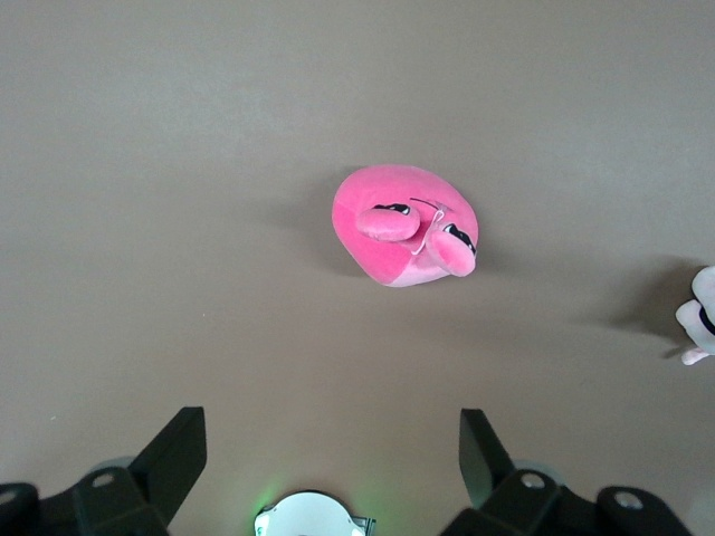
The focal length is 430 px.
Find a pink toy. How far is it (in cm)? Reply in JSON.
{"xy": [408, 228], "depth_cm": 40.5}
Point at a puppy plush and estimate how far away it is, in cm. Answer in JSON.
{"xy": [696, 315], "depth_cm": 57.7}
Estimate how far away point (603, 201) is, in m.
0.580
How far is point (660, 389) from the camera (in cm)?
63.6
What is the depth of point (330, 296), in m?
0.627
